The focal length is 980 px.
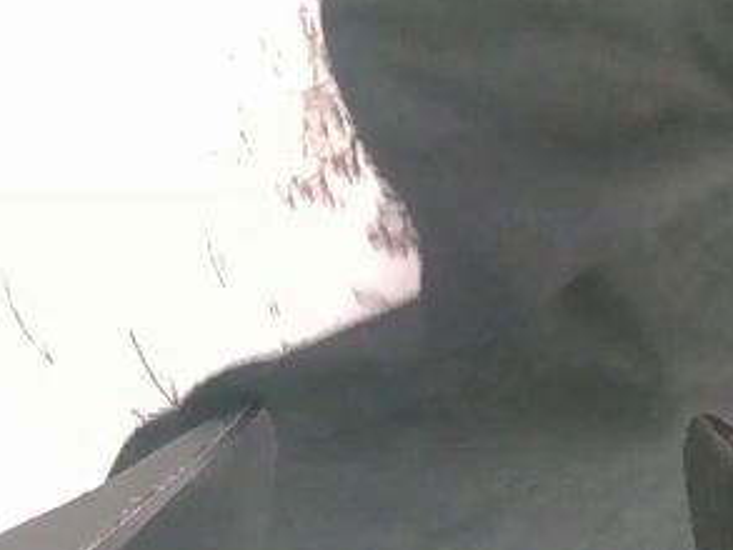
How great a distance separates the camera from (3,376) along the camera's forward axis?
0.495 ft

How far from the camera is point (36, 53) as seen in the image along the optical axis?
0.13 meters

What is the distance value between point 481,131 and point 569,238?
2.2cm

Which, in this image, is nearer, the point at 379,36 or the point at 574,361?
the point at 379,36

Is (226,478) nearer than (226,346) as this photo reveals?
Yes

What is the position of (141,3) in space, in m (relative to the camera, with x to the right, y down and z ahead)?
(-0.027, -0.033, 0.124)

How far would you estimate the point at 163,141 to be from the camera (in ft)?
0.44

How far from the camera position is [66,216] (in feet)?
0.45

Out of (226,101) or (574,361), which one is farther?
(574,361)

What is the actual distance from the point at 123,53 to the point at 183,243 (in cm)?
2.7

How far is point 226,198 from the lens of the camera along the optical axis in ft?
0.45

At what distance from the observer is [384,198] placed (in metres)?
0.14

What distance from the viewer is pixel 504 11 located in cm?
12.6

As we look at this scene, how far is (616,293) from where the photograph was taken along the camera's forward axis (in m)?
0.15

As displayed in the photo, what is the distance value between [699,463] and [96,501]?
0.263 feet

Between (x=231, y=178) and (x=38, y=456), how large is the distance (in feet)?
0.19

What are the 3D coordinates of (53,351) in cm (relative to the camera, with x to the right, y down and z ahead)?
(-4.5, 1.1, 14.9)

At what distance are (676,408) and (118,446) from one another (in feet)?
0.30

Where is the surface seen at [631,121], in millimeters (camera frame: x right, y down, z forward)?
(37, -21, 135)

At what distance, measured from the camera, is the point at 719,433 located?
128 mm

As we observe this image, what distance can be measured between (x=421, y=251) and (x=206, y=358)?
37 mm
